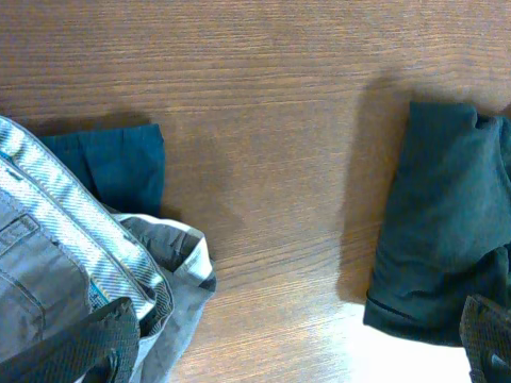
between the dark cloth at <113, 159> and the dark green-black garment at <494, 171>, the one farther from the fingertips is the dark green-black garment.
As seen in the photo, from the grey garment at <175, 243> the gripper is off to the right.
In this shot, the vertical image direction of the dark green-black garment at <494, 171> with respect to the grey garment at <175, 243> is up.
